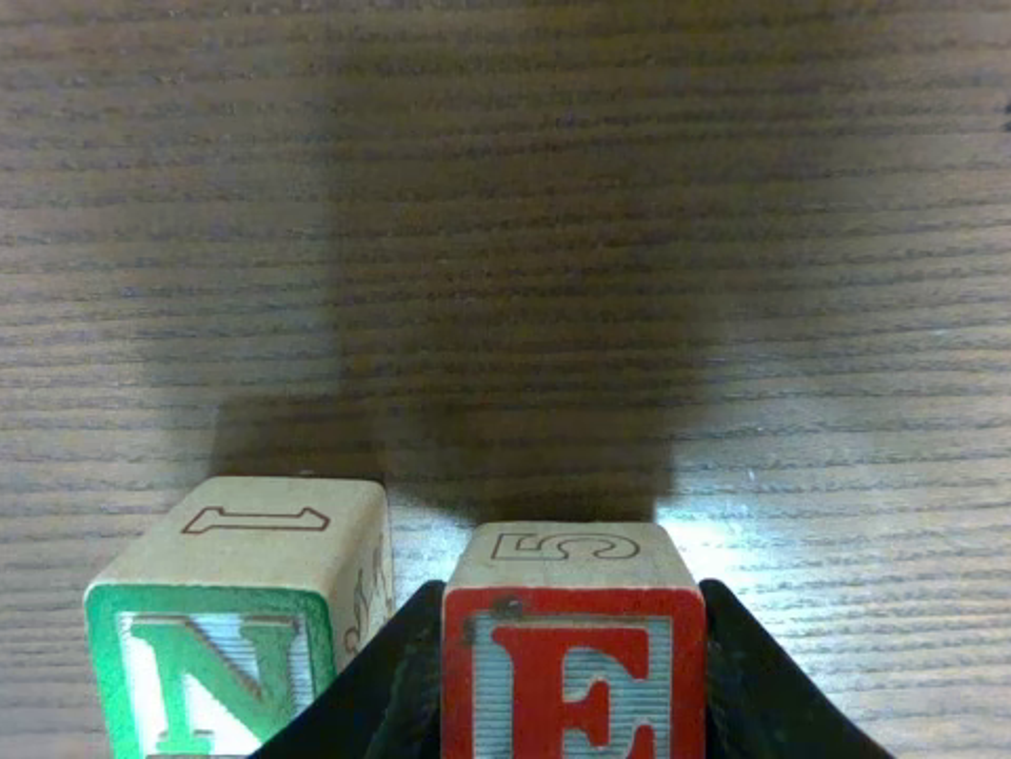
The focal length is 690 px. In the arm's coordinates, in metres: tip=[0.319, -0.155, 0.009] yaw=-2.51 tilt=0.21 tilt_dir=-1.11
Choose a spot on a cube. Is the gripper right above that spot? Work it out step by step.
Cube: at (571, 597)
Spot straight below the gripper: (554, 622)
Gap right in the image ≈ 0.001 m
Gap up in the image ≈ 0.014 m
Image right, in the arm's axes = (cos(yaw), sin(yaw)) = (cos(-2.51), sin(-2.51)) = (-0.807, -0.590)
Image up, in the arm's axes = (-sin(yaw), cos(yaw)) = (0.590, -0.807)
Move = gap right × image right + gap up × image up = 0.001 × (-0.807, -0.590) + 0.014 × (0.590, -0.807) = (0.007, -0.012) m
Target = tip + move = (0.319, -0.155) + (0.007, -0.012) = (0.326, -0.167) m
Length of the move = √(0.007² + (-0.012)²) = 0.014 m
Lined up (within 0.02 m)? 0.014 < 0.02, so yes
